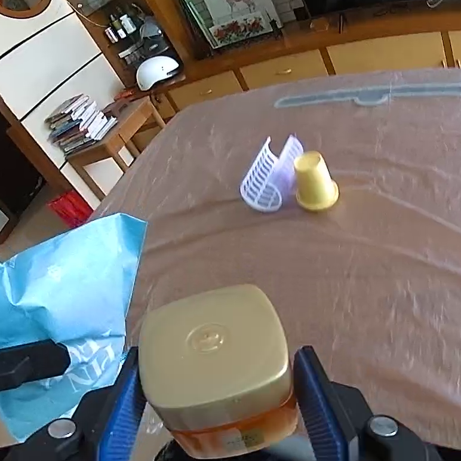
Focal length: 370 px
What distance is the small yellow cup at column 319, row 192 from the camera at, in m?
approximately 0.285 m
